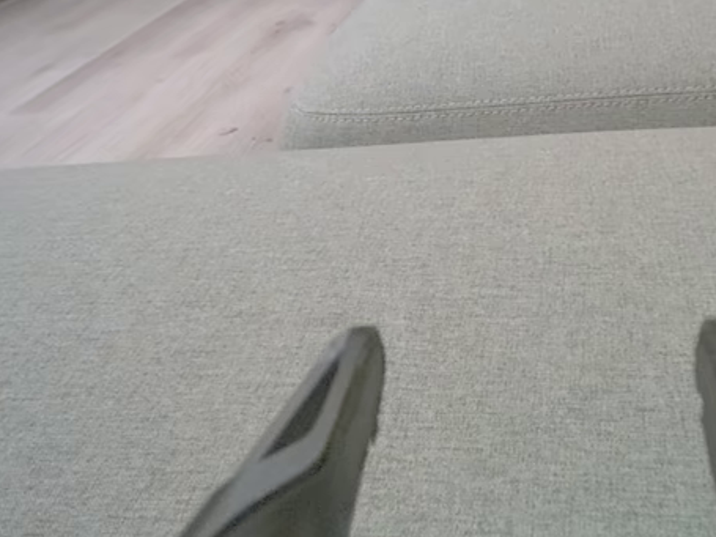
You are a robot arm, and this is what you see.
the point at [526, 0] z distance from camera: 25.3 in
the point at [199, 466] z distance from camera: 9.2 in
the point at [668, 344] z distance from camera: 9.0 in
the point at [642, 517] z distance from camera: 7.2 in
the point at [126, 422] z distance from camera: 10.1 in
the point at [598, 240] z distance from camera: 11.3 in
